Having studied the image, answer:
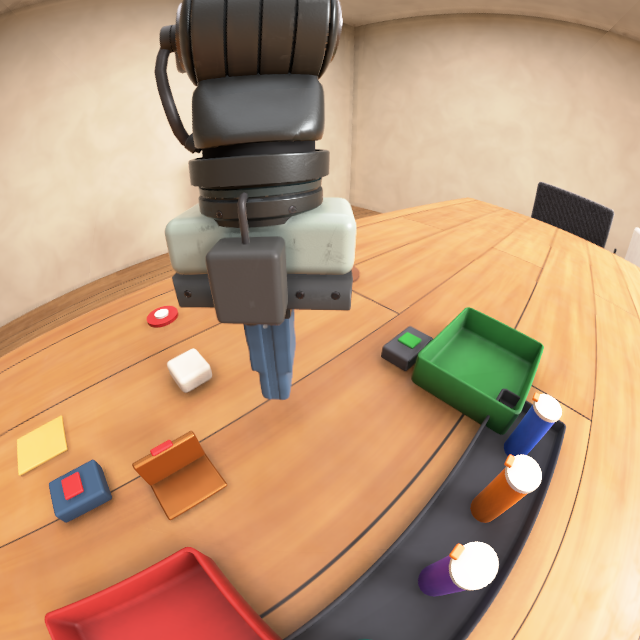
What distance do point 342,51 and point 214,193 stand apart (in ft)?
14.196

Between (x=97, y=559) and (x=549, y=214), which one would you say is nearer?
(x=97, y=559)

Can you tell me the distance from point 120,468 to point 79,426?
0.255 ft

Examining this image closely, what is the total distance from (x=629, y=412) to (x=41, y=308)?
3.265 metres

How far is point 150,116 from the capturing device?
6.103 ft

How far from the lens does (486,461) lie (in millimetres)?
195

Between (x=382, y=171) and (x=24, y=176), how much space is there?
12.960 feet

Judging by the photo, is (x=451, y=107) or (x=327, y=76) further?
(x=327, y=76)

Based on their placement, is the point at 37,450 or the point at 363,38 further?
the point at 363,38

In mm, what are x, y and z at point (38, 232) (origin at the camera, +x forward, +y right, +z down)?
(1596, -2358, -733)

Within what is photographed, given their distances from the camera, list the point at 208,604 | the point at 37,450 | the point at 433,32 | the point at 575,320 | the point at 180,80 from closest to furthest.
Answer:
the point at 208,604
the point at 37,450
the point at 575,320
the point at 180,80
the point at 433,32

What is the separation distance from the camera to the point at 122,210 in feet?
6.921

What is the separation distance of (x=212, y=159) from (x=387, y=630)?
259 mm

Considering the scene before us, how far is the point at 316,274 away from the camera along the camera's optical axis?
0.142 meters

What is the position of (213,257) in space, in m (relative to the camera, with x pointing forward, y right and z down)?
(0.112, -0.043, -0.025)

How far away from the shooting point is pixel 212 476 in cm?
18.9

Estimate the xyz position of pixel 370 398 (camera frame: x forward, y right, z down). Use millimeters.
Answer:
(263, 46, 72)

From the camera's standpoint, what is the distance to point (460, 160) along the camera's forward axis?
2.689 metres

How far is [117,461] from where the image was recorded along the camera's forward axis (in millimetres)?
190

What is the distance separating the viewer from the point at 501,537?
0.141 meters

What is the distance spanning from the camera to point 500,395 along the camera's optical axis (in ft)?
0.772

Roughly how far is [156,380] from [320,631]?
0.267m

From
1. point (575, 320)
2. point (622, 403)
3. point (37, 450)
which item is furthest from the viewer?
point (575, 320)
